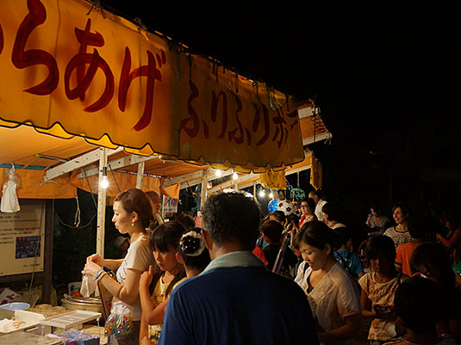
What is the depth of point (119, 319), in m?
3.506
